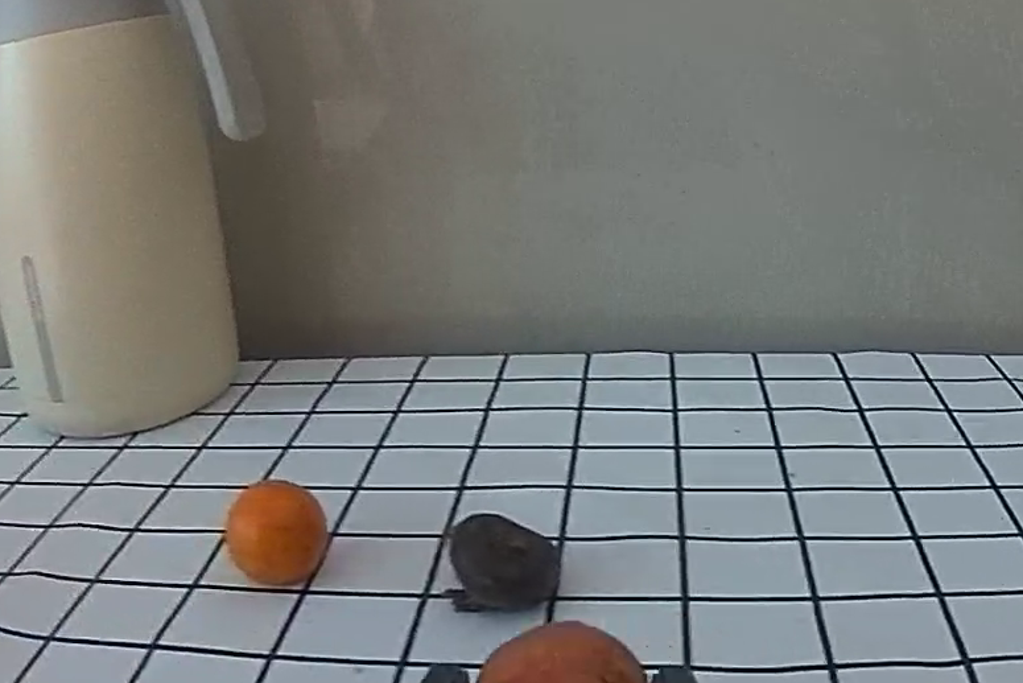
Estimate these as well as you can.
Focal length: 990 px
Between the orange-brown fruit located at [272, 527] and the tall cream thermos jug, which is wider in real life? the tall cream thermos jug
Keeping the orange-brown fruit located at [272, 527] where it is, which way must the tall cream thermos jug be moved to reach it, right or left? right
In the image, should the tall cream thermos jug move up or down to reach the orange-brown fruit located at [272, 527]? down
